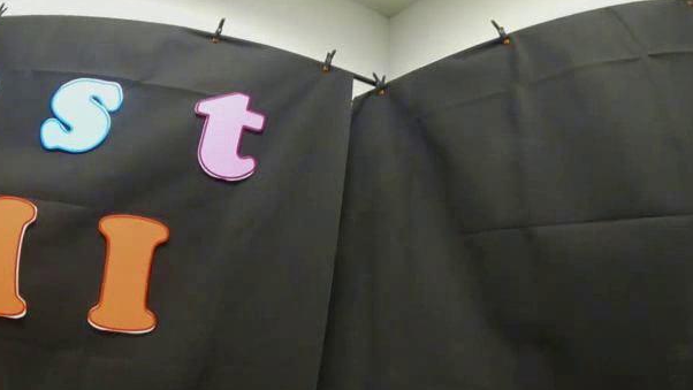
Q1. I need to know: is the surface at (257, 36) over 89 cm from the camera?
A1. yes

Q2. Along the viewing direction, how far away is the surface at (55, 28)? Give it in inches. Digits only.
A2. 29.1

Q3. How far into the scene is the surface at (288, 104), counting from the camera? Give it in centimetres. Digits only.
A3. 106.1

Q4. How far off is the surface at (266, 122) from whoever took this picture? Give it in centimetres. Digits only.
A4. 100.0

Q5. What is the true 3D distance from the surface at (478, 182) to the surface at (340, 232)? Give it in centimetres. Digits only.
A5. 42.1

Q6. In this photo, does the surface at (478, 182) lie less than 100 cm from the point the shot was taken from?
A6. yes

